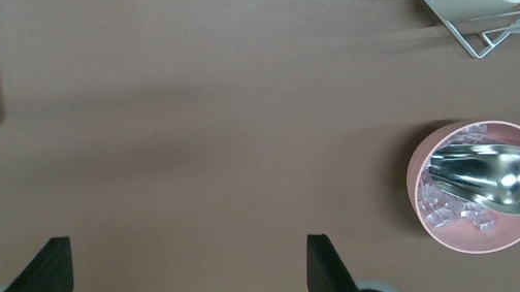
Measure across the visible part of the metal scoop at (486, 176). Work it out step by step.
Physical span ~ 9.0 cm
Edges: (486, 144), (486, 205)
Span in pixels = 205 - 144 = 61 px
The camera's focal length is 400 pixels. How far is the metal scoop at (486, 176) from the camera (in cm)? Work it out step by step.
Distance from the camera = focal length * physical span / span in pixels = 400 * 9.0 / 61 = 59.0 cm
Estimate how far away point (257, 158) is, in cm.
64.7
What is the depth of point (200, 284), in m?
0.681
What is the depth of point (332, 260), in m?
0.127
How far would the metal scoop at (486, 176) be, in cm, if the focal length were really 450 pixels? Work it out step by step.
Distance from the camera = focal length * physical span / span in pixels = 450 * 9.0 / 61 = 66.4 cm
